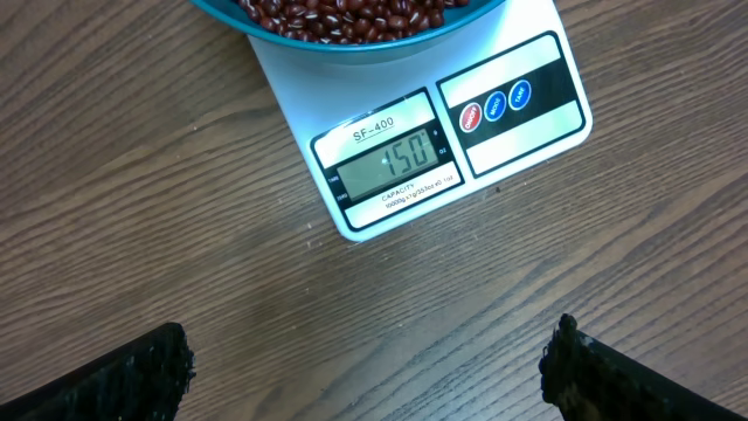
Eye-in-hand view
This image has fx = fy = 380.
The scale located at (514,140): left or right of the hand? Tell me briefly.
My answer: right.
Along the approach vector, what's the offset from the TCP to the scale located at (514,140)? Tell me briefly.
Looks like 13.2 cm.
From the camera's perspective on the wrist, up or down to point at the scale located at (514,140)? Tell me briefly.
Move up in the image.
